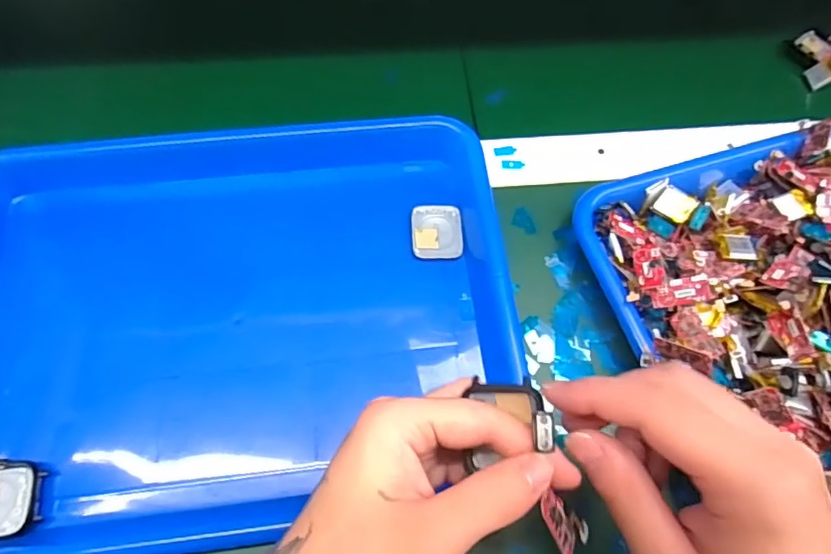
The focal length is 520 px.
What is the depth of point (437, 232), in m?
0.342
